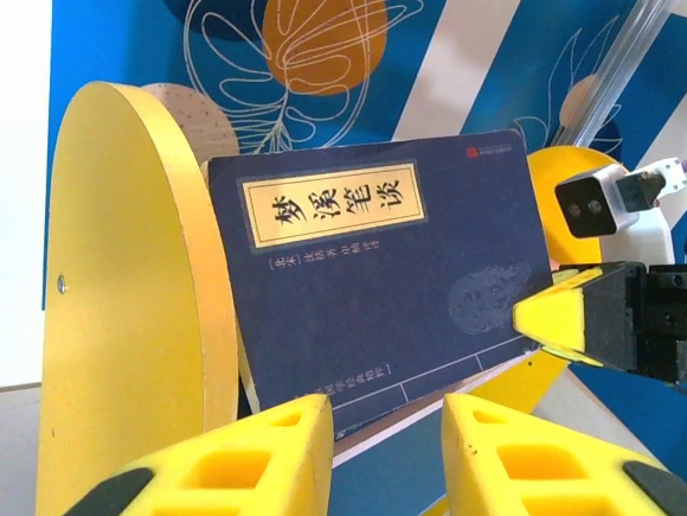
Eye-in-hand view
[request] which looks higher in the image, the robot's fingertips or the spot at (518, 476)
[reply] The robot's fingertips are higher in the image.
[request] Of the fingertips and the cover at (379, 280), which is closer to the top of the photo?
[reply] The cover at (379, 280) is closer to the top edge than the fingertips.
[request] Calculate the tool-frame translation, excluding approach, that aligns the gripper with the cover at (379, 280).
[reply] Shift 0.3 centimeters left and 4.6 centimeters down.
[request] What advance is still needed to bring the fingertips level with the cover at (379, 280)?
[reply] Approx. 13.4 centimeters.
